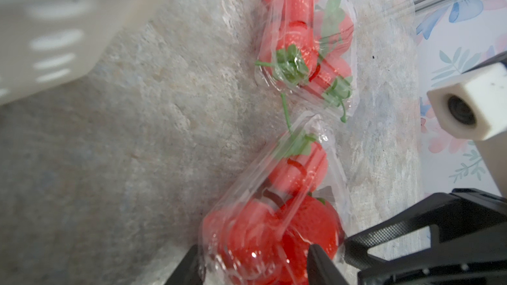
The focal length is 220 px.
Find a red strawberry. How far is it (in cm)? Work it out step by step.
Pixel: (249, 248)
Endpoints: (212, 256), (276, 237)
Apparent size = sqrt((276 - 212)^2 + (256 - 237)^2) = 67 px
Real size: about 3.2 cm
Distance = focal length * real size / apparent size = 220 * 3.2 / 67 = 10.5 cm
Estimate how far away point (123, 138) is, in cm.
9.6
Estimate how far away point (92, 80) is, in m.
0.09
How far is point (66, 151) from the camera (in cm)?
8.2
